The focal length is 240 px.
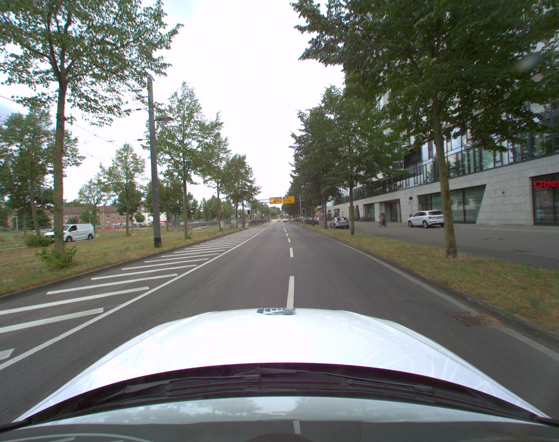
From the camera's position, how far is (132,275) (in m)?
6.71

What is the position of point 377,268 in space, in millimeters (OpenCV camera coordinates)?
(2849, 1351, 7033)

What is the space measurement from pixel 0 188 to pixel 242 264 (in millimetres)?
34319

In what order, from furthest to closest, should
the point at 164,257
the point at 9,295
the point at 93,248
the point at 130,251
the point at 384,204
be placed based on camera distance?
the point at 384,204, the point at 93,248, the point at 130,251, the point at 164,257, the point at 9,295

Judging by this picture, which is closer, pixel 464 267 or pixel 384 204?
pixel 464 267

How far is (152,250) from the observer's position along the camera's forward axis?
11290 mm

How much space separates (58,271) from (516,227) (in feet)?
84.0

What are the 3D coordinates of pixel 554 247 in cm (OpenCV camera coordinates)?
(1028, 98, 924)

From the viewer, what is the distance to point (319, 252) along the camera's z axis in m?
10.4

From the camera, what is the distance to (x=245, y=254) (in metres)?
10.2

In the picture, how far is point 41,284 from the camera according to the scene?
17.6 ft

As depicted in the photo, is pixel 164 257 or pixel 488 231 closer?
pixel 164 257

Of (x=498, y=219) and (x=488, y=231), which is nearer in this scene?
(x=488, y=231)

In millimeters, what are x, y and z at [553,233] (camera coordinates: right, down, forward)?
(14312, 629, 12879)

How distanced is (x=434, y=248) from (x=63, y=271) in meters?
12.5

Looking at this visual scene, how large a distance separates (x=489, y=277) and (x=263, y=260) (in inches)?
243

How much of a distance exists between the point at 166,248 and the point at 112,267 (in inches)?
175

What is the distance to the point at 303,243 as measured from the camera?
47.6 ft

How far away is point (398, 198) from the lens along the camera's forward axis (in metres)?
36.8

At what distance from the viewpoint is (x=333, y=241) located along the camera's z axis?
14.9 m

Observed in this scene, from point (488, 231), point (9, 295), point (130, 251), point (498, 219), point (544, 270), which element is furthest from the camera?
point (498, 219)

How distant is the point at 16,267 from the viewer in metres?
8.05

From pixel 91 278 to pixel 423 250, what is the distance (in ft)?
34.8
